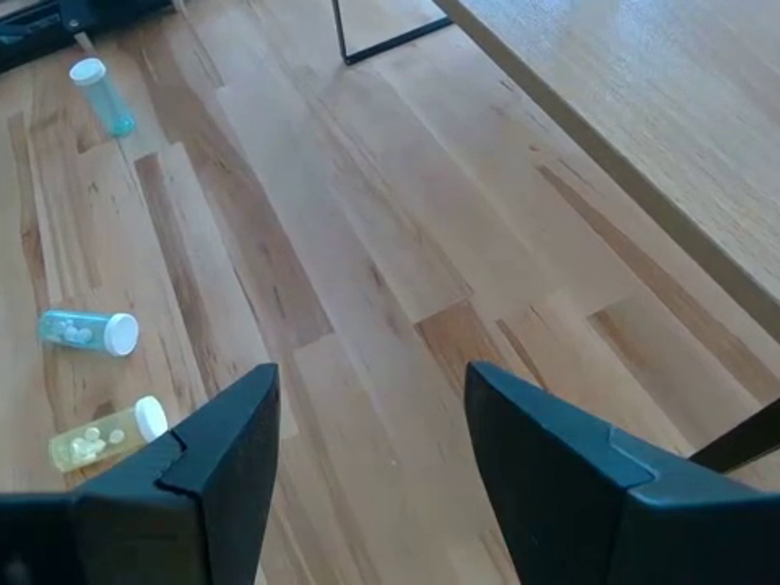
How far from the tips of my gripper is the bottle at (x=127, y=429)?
Looks like 24.6 centimeters.
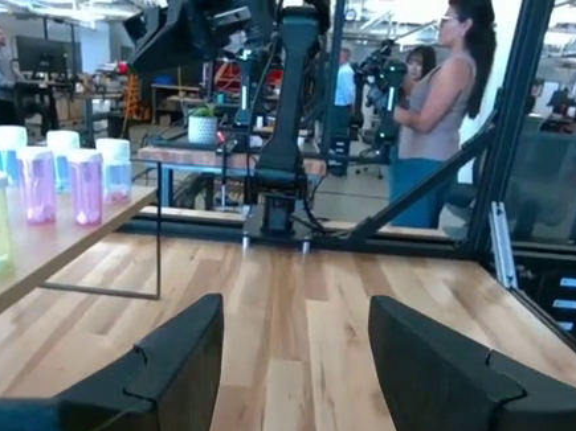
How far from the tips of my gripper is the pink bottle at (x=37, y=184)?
Looks like 31.7 centimeters.
